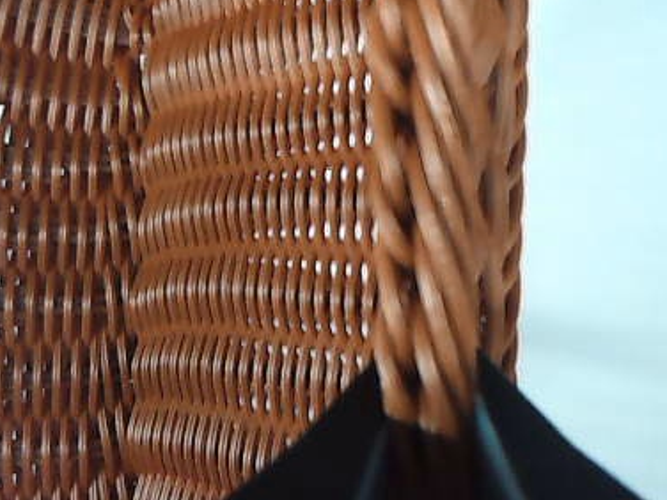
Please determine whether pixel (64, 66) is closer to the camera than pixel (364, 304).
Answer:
nope
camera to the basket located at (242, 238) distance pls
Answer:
9.2 in
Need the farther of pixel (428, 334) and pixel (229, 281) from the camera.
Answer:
pixel (229, 281)
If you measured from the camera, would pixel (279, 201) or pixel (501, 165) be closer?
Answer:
pixel (501, 165)
